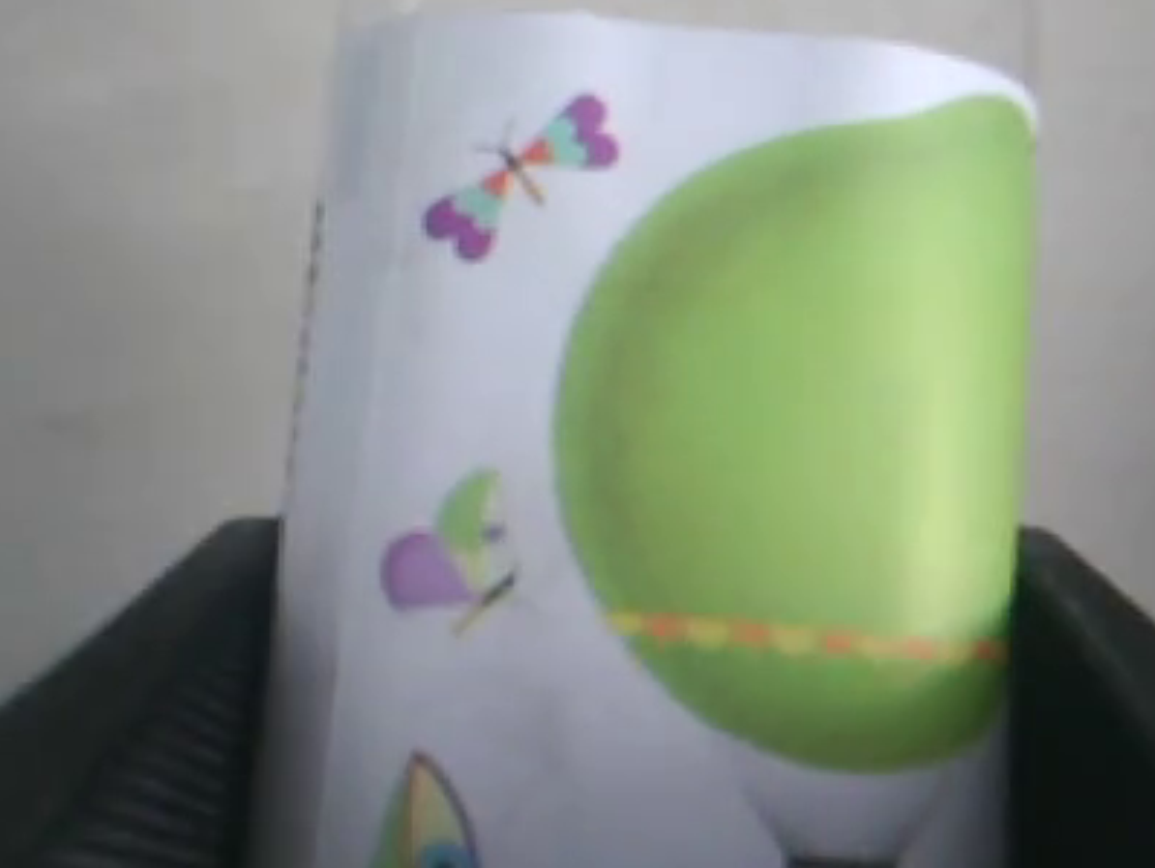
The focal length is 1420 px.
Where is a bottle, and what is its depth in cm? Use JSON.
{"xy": [636, 715], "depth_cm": 9.2}
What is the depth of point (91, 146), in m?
0.218
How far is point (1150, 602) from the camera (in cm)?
20.4
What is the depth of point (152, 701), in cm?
8.6
